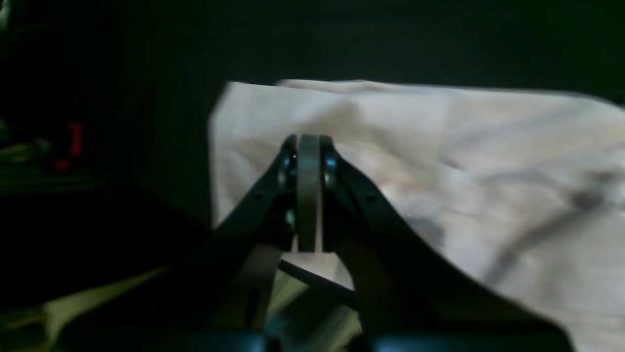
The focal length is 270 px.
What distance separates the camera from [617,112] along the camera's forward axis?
0.148 meters

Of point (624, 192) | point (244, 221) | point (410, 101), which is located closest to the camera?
point (244, 221)

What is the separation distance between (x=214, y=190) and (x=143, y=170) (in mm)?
141

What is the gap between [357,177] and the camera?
0.095 metres

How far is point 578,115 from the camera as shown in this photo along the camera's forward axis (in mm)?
158

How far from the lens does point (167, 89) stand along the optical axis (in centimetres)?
34.2

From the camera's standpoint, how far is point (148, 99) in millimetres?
362

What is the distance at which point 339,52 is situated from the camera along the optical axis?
0.234 m

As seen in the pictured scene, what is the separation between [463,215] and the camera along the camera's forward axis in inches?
7.59

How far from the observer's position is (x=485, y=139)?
18.3cm

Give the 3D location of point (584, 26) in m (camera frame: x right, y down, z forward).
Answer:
(0.166, -0.092, 0.160)

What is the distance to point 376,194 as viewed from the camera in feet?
0.281

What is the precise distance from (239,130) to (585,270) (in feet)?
0.957

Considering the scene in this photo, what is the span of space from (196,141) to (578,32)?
34.9cm

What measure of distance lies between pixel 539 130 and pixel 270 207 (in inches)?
7.23

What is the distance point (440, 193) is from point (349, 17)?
0.539 feet

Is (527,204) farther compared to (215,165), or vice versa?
(215,165)

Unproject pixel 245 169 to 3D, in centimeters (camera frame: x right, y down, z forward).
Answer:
(-7.1, -0.7, 28.2)

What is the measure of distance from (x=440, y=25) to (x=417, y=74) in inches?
1.44

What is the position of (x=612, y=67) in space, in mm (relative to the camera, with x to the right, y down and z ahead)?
(178, -65, 155)

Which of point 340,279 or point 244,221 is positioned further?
point 340,279

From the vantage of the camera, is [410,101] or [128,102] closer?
[410,101]

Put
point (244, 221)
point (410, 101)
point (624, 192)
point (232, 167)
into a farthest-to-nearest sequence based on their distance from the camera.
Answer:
point (232, 167) > point (410, 101) > point (624, 192) > point (244, 221)
